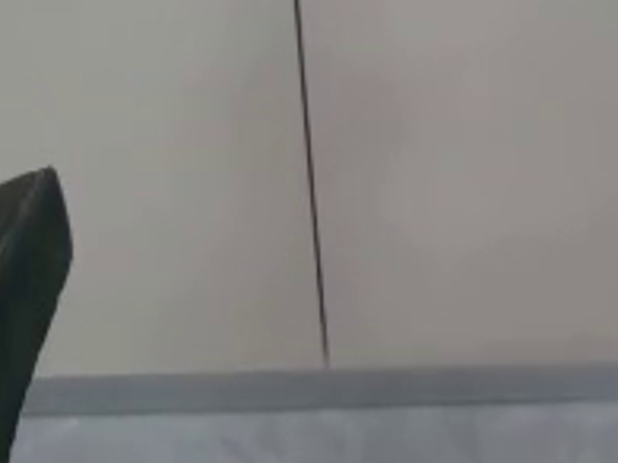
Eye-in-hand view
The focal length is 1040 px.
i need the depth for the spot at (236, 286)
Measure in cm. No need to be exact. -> The spot at (236, 286) sits about 78cm away.
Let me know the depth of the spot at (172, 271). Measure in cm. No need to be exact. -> About 77cm from the camera.
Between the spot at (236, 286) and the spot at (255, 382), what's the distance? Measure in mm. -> 163mm
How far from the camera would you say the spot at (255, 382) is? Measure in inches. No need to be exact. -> It's 36in away.
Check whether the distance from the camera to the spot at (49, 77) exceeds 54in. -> No.
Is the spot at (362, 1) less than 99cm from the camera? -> Yes.
